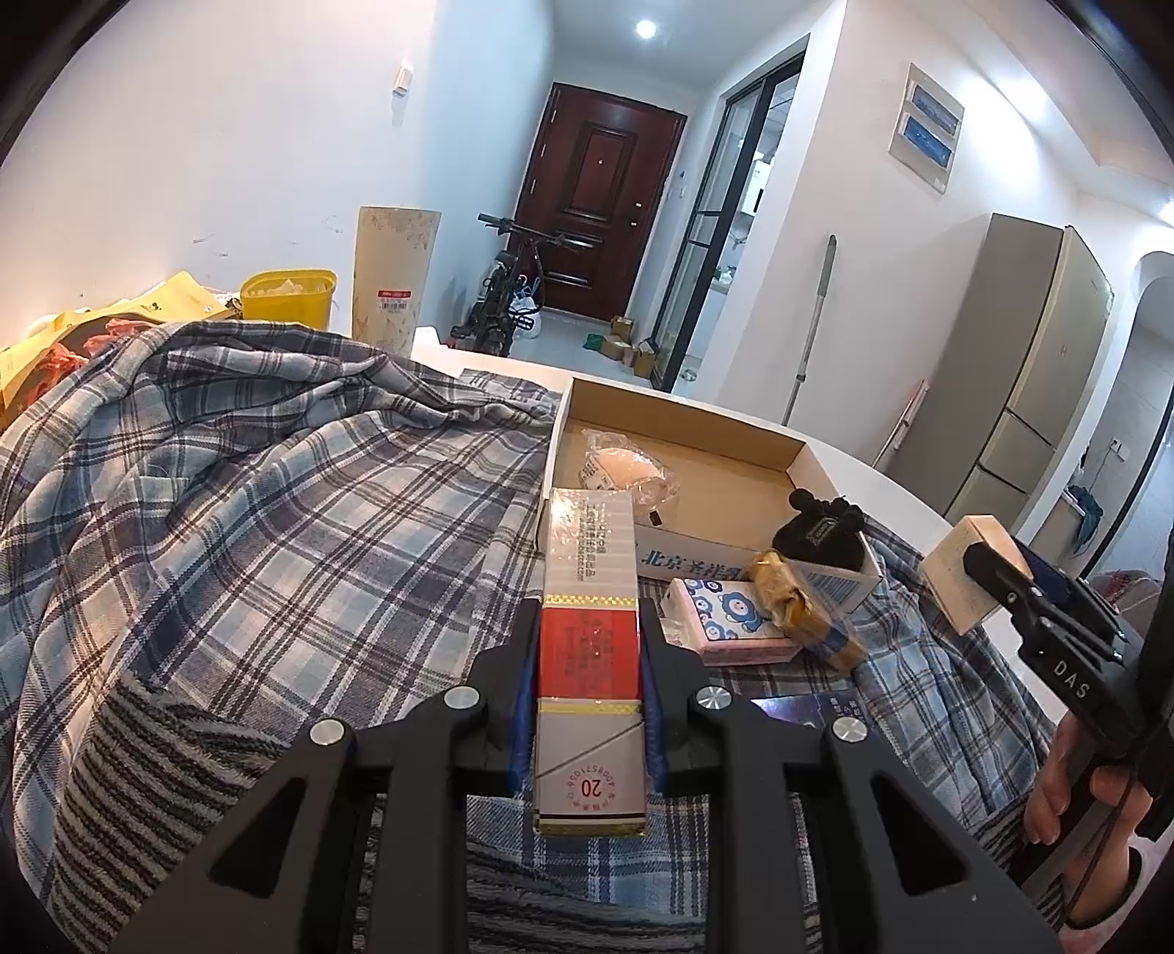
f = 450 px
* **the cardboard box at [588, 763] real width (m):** 0.023
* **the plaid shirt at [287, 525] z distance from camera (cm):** 21.9
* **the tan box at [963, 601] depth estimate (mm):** 165
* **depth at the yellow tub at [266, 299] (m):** 0.302
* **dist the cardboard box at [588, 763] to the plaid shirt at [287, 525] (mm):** 224
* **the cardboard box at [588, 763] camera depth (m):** 0.083
